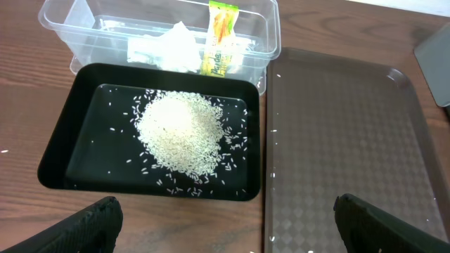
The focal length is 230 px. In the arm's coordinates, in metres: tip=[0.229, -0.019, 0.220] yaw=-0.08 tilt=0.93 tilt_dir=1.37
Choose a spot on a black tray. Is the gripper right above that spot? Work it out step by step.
Black tray: pixel (89, 150)
Spot straight below the gripper: (197, 230)
Gap right in the picture: about -0.160 m
Gap up in the picture: about 0.101 m
Picture right, in the arm's axes = (cos(yaw), sin(yaw)) = (cos(-0.08), sin(-0.08)) = (0.997, -0.080)
Picture up, in the arm's axes = (-sin(yaw), cos(yaw)) = (0.080, 0.997)
Move = gap right * picture right + gap up * picture up = -0.160 * (0.997, -0.080) + 0.101 * (0.080, 0.997) = (-0.151, 0.113) m
New position = tip + move = (0.229, -0.019) + (-0.151, 0.113) = (0.078, 0.094) m
Distance to move = sqrt((-0.151)^2 + 0.113^2) = 0.189 m
Lined up (within 0.02 m)? 0.189 >= 0.02, so no
